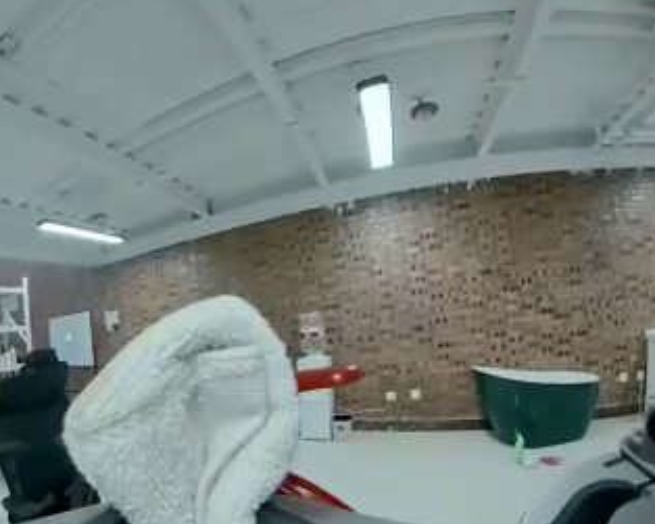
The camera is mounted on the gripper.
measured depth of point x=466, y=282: 11 feet.
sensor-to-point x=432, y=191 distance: 12 feet.
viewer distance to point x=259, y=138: 10 feet.
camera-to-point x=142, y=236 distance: 13 feet.
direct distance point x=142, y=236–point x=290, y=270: 7 feet.
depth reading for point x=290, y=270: 12 feet.
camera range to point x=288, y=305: 12 feet.
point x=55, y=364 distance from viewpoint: 7 feet.
